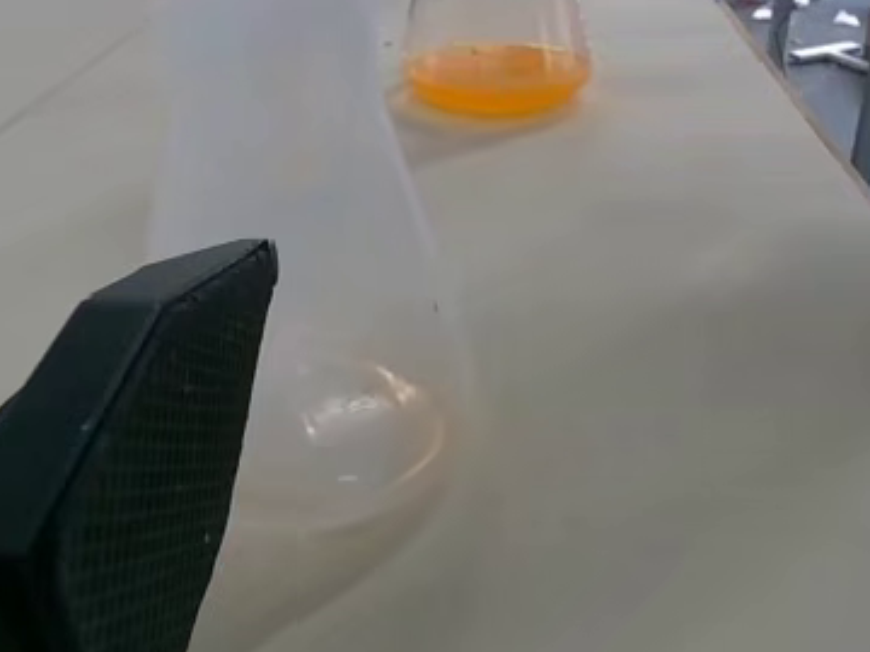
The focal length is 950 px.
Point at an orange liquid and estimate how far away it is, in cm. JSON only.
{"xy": [462, 80], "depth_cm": 45.0}
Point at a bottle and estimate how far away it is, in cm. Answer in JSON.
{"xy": [494, 35], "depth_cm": 43.3}
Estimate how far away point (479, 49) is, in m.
0.438
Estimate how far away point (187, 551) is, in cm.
7.7
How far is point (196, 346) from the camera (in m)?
0.080
